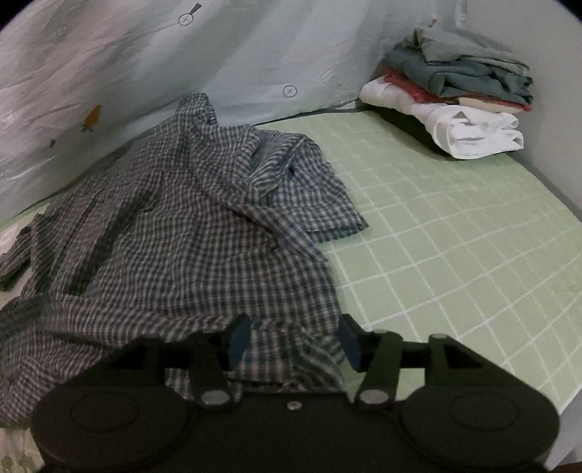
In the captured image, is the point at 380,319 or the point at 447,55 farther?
the point at 447,55

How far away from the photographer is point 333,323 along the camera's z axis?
21.8cm

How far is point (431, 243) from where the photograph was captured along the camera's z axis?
0.906 feet

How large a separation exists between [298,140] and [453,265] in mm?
289

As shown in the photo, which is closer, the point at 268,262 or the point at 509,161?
the point at 268,262

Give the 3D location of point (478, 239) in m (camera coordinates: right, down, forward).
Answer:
(0.220, -0.014, 0.274)

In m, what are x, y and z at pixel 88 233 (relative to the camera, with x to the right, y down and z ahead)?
(-0.318, -0.027, 0.330)

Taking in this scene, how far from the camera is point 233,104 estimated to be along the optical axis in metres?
0.516

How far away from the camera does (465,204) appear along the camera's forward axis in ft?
1.051

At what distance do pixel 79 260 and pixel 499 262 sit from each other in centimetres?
53.4

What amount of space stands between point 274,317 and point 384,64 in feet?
1.989

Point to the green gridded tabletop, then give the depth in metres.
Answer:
(455, 247), 0.268 metres

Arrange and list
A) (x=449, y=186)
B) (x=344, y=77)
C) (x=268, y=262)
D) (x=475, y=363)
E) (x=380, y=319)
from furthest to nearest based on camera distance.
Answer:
(x=344, y=77) → (x=449, y=186) → (x=268, y=262) → (x=380, y=319) → (x=475, y=363)

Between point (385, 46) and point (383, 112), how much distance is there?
0.552 ft

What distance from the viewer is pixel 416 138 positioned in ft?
1.527

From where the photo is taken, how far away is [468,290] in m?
0.230

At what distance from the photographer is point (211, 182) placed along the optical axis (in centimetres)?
36.7

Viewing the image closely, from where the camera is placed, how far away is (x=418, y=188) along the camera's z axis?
352 mm
